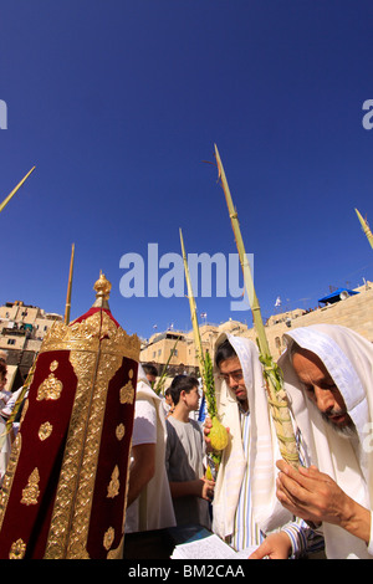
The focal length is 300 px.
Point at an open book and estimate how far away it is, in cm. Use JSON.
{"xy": [209, 549], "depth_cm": 93.3}
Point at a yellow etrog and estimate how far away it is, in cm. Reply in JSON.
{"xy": [218, 435], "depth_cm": 121.6}
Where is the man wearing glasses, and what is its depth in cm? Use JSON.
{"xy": [248, 451], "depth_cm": 124.2}
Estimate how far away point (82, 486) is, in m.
0.912
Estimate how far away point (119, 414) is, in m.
1.030
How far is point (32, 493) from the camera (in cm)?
88.3
